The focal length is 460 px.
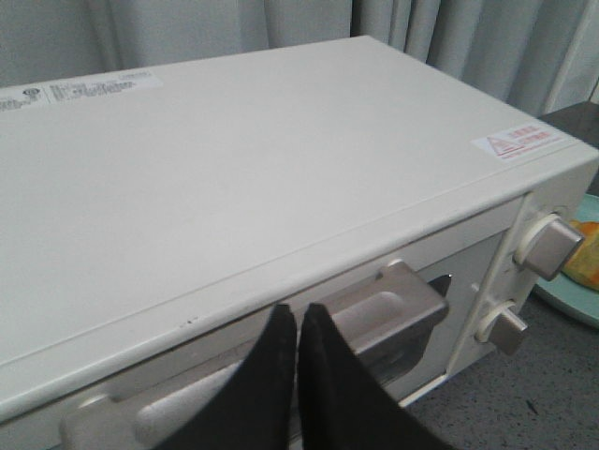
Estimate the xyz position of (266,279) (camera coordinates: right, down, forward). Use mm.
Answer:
(-12, 25, 157)

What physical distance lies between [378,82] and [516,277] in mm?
148

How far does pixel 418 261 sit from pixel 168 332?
110mm

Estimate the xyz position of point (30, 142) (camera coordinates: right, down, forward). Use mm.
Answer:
(-124, -29, 214)

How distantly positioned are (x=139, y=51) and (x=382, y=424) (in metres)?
0.34

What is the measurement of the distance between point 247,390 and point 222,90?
22.4 cm

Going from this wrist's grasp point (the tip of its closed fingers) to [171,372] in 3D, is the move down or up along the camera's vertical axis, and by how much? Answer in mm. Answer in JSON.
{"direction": "down", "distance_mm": 19}

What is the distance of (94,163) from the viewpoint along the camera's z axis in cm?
20.4

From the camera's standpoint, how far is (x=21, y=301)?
142mm

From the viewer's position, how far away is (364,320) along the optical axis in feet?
0.53

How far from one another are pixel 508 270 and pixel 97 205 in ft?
0.72

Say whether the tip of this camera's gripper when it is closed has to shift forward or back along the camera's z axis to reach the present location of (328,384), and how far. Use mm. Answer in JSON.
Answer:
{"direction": "back", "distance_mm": 40}

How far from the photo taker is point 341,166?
217mm

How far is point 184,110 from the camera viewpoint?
0.25m

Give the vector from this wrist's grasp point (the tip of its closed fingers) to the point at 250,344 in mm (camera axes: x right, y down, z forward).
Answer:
(-16, 13, 40)

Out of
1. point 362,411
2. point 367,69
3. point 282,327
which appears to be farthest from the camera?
point 367,69

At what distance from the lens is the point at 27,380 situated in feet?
0.40

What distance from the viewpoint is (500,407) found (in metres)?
0.35

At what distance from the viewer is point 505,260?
25.4 cm

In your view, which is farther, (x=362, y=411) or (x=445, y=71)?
(x=445, y=71)

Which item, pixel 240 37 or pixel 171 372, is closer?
pixel 171 372

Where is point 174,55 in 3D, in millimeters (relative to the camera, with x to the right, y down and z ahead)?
(-94, -113, 348)

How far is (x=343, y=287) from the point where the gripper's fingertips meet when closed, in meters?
0.06

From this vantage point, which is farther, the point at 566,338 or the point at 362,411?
the point at 566,338

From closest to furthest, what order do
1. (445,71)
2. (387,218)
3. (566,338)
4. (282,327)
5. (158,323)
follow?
(282,327) < (158,323) < (387,218) < (566,338) < (445,71)

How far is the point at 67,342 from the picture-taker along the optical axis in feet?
0.43

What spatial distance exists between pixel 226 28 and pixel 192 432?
32.4 centimetres
